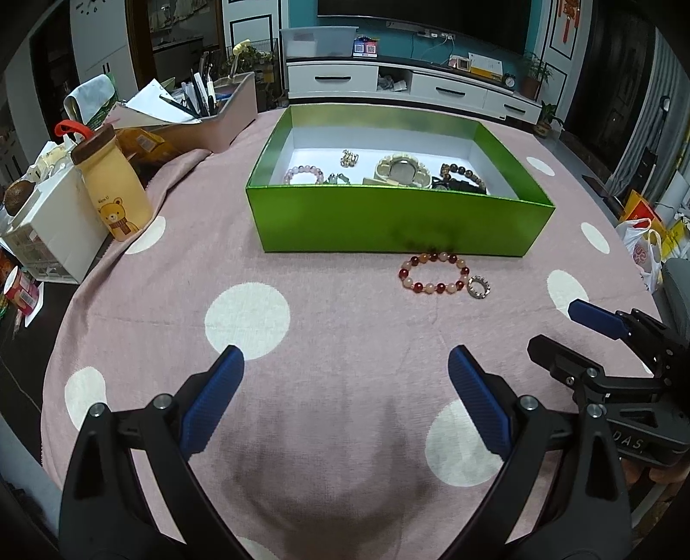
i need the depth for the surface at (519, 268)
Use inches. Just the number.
9.3
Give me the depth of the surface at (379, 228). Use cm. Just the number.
21.3
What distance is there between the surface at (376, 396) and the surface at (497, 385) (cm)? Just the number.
10.3
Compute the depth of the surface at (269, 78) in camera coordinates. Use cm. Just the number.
141.1
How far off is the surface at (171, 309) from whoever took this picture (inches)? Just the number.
7.7
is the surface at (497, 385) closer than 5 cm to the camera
No
